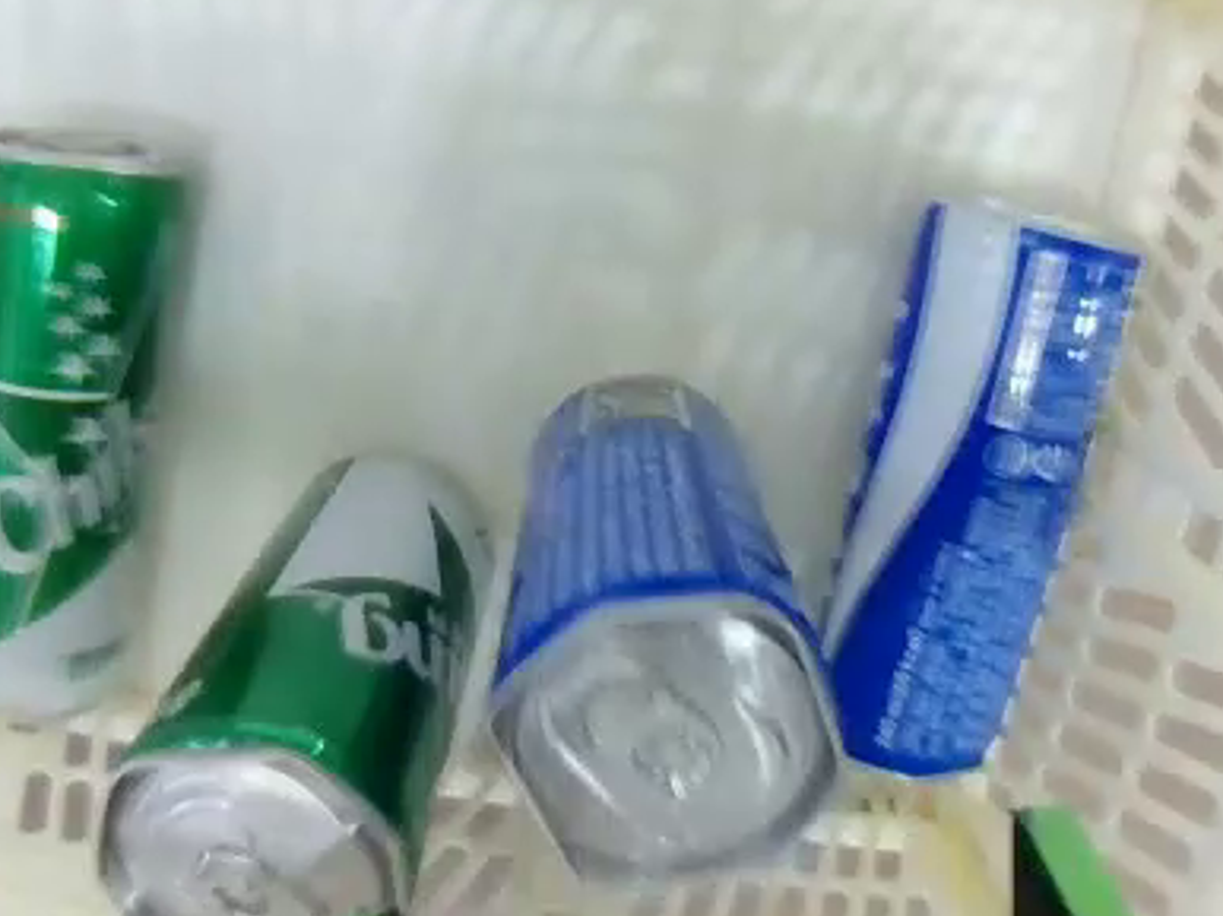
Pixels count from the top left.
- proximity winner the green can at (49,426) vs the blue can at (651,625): The blue can
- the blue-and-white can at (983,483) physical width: 4.8 cm
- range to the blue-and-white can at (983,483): 24.2 cm
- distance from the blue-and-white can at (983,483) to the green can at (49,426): 20.4 cm
